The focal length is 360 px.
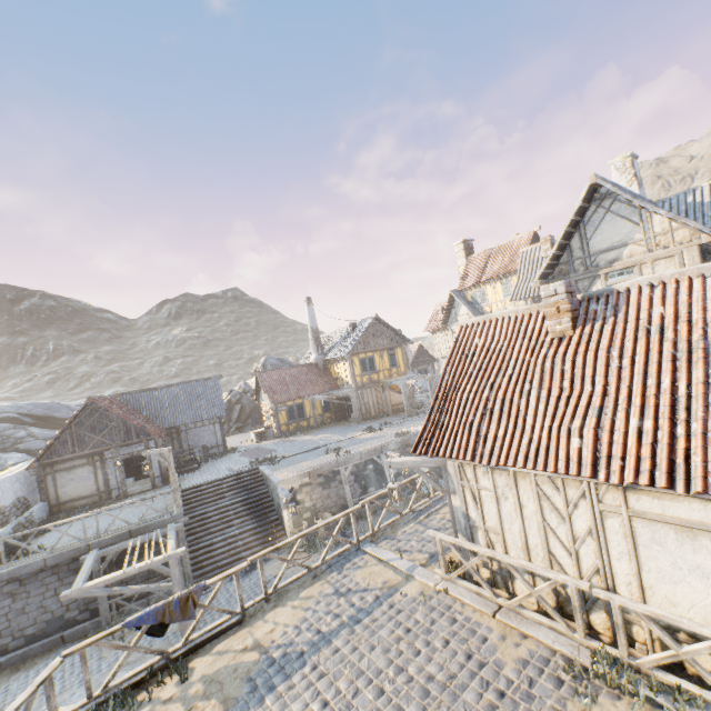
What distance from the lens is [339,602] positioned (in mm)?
8266

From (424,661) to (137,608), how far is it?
14.0 m

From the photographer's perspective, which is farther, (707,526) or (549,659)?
(549,659)

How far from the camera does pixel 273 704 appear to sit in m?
6.02

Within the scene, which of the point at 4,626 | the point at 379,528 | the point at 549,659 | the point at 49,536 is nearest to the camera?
the point at 549,659

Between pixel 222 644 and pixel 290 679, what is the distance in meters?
2.04

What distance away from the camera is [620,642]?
5.52 m

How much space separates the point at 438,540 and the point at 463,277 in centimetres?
2824

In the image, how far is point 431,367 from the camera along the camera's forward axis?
4797 cm

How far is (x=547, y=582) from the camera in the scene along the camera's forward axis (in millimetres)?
6383

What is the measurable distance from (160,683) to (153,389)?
2396cm

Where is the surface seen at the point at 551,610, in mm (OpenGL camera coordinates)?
(3499, -4550, -6344)

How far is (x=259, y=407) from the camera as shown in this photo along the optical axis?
38.0m

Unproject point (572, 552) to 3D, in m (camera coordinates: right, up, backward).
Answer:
(3.79, -3.44, -6.20)

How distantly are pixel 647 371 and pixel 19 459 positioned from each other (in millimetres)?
36850

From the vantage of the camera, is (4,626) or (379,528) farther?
(4,626)

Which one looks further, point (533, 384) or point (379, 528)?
point (379, 528)

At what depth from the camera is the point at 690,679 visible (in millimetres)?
5137

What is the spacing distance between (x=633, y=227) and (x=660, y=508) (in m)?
10.3

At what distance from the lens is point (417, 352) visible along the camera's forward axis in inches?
1845

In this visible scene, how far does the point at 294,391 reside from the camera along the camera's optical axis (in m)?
31.2

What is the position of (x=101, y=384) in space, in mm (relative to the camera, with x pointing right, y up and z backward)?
(-53644, -6221, -75125)

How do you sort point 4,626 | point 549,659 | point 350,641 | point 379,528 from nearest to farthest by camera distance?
1. point 549,659
2. point 350,641
3. point 379,528
4. point 4,626
